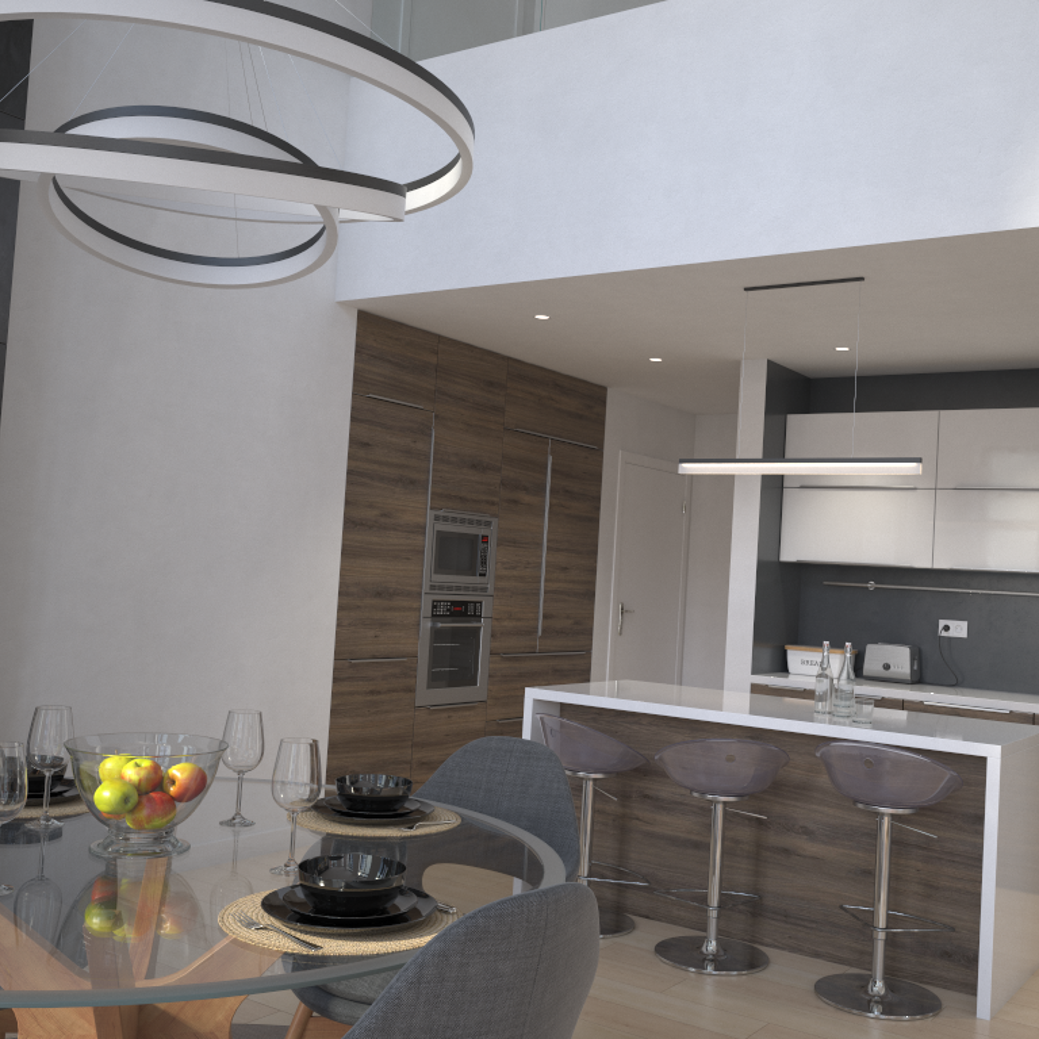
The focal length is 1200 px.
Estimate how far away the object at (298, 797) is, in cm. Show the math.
Opposite edges: (297, 737), (294, 876)
Real span ≈ 23.5 cm
Span in pixels = √((297 - 294)² + (876 - 737)²) = 139 px
Depth = focal length · real span / span in pixels = 1200 · 23.5 / 139 = 202.9 cm
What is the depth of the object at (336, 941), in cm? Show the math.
Opposite edges: (218, 914), (435, 935)
Real span ≈ 32.6 cm
Span in pixels = √((435 - 218)² + (935 - 914)²) = 218 px
Depth = focal length · real span / span in pixels = 1200 · 32.6 / 218 = 179.4 cm
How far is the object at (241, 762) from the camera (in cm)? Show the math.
Opposite edges: (244, 709), (240, 827)
Real span ≈ 23.3 cm
Span in pixels = √((244 - 240)² + (827 - 709)²) = 118 px
Depth = focal length · real span / span in pixels = 1200 · 23.3 / 118 = 236.9 cm
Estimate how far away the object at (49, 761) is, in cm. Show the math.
Opposite edges: (63, 705), (40, 827)
Real span ≈ 23.5 cm
Span in pixels = √((63 - 40)² + (827 - 705)²) = 124 px
Depth = focal length · real span / span in pixels = 1200 · 23.5 / 124 = 227.4 cm
